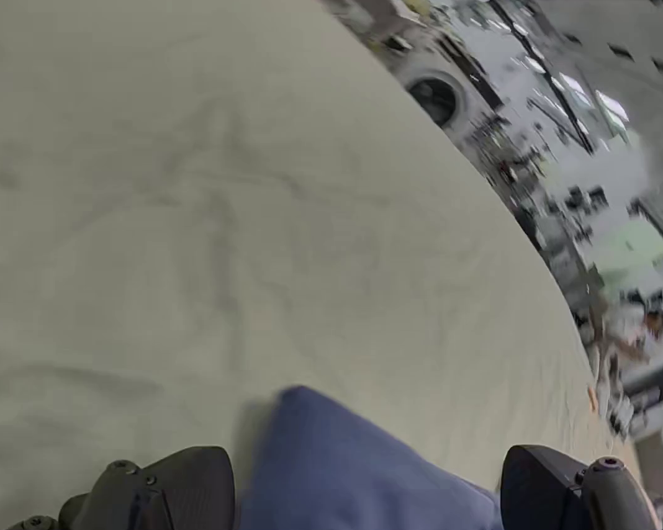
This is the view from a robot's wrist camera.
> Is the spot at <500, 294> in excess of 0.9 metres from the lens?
No
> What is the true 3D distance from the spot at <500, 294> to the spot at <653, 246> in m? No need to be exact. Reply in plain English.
Around 5.90 metres, point to point.
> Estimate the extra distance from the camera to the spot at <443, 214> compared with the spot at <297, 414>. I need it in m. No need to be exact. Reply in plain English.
Something like 0.34 metres.
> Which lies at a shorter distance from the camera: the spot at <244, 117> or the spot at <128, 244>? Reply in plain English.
The spot at <128, 244> is in front.
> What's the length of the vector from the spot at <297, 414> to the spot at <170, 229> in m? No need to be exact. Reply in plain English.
My estimate is 0.11 metres.
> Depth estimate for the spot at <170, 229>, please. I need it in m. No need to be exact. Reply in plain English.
Looks like 0.17 metres.
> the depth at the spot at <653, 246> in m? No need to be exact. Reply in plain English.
Roughly 3.97 metres.
